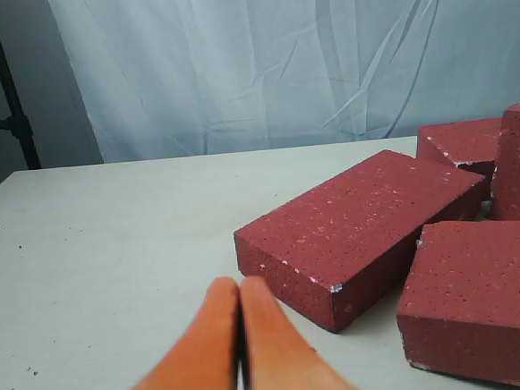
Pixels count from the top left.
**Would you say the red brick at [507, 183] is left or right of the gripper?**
right

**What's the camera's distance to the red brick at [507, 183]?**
about 412 millimeters

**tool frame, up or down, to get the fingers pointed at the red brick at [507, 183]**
down

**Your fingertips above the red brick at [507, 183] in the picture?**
no

